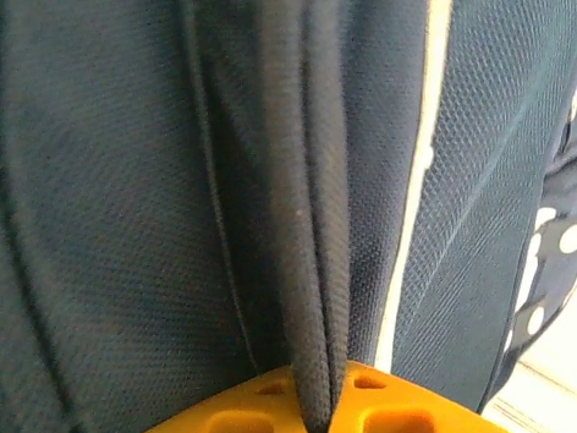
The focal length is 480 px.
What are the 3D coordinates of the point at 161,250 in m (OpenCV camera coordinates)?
(-0.019, 0.005, 0.074)

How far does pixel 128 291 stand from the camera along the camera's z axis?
73 millimetres

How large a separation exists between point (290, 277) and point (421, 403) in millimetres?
29

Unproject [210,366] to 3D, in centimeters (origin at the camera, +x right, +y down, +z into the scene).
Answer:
(-1.4, 2.6, 8.5)

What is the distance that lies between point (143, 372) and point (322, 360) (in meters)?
0.029

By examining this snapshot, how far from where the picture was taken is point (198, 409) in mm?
74

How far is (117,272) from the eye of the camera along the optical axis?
72 mm

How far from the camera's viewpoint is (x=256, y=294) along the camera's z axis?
8.2cm

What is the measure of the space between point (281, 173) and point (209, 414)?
38mm

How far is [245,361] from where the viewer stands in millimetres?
89

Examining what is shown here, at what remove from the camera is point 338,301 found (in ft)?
0.230

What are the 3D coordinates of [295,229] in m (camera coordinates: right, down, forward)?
(0.001, 0.002, 0.064)

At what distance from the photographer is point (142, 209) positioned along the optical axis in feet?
0.234

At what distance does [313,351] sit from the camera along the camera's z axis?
2.68 inches

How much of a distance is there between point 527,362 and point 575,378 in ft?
0.209

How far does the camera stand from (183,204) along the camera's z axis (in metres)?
0.075

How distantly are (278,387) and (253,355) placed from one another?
11 millimetres
